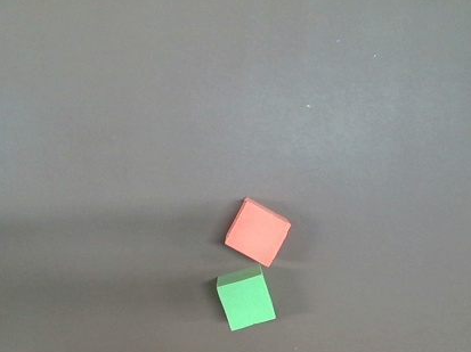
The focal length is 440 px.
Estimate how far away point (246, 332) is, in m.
0.611
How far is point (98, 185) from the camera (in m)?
0.582
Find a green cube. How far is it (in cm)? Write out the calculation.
Pixel: (244, 295)
Edges: (237, 271), (252, 323)
Size in the image = √((252 − 237)² + (323 − 271)²) = 54 px
Physical size ≈ 6.9 cm
Depth = focal length × physical size / size in the image = 440 × 6.9 / 54 = 56.2 cm
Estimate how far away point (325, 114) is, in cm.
56.2
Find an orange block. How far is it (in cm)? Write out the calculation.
Pixel: (257, 232)
Edges: (234, 219), (280, 245)
Size in the image = √((280 − 234)² + (245 − 219)²) = 53 px
Physical size ≈ 6.3 cm
Depth = focal length × physical size / size in the image = 440 × 6.3 / 53 = 52.3 cm
